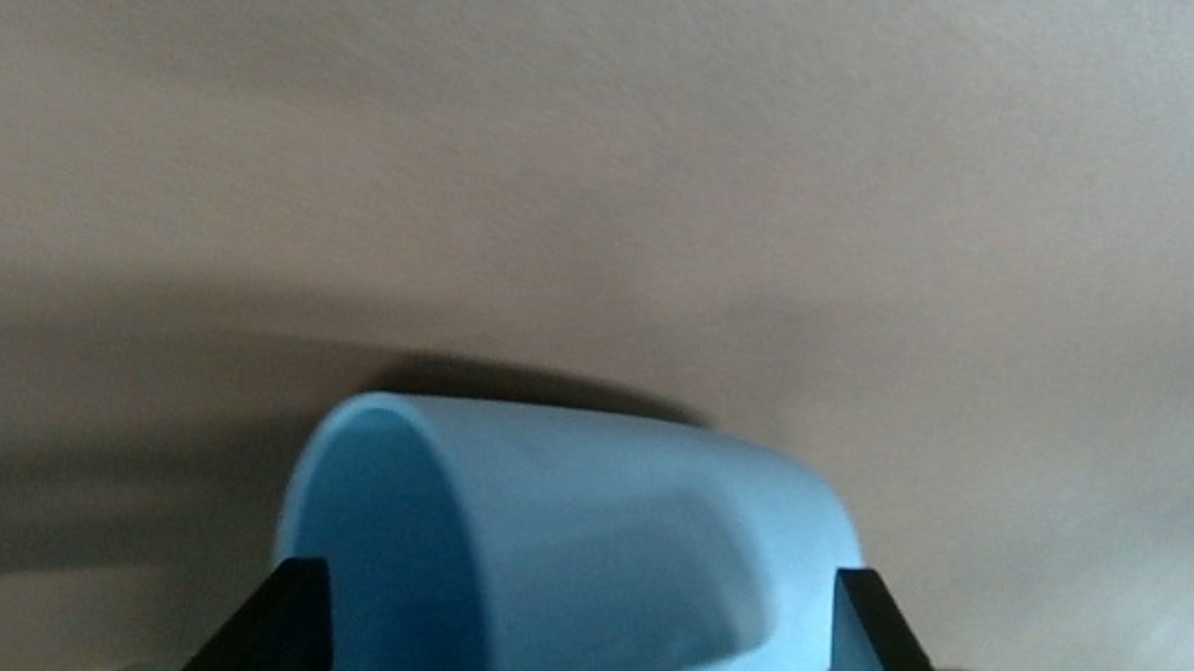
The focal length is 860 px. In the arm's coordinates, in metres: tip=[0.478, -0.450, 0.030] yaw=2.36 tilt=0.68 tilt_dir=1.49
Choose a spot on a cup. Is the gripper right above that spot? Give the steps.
Cup: at (610, 581)
Where the gripper would land: (582, 615)
Offset right in the picture ≈ -0.001 m
Offset up in the picture ≈ 0.032 m
Picture right, in the arm's axes = (cos(yaw), sin(yaw)) = (cos(2.36), sin(2.36)) = (-0.710, 0.704)
Picture up, in the arm's axes = (-sin(yaw), cos(yaw)) = (-0.704, -0.710)
Move = offset right × picture right + offset up × picture up = -0.001 × (-0.710, 0.704) + 0.032 × (-0.704, -0.710) = (-0.022, -0.023) m
Goal = tip + move = (0.478, -0.450) + (-0.022, -0.023) = (0.456, -0.473) m
Length of the move = √((-0.022)² + (-0.023)²) = 0.032 m
Lined up (within 0.02 m)? 0.032 ≥ 0.02, so no
